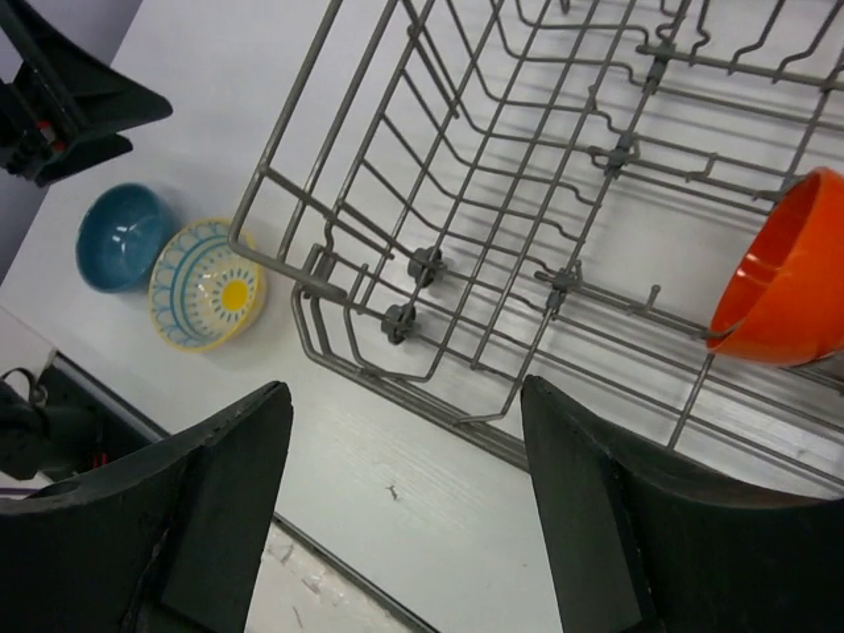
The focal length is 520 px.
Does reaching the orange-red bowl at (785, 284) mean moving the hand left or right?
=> right
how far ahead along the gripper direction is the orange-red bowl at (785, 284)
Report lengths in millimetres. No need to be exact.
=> 89
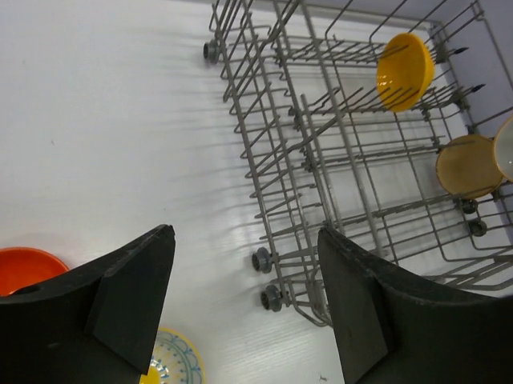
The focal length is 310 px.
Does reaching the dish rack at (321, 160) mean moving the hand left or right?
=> right
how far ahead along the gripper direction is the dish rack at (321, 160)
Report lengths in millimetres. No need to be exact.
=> 122
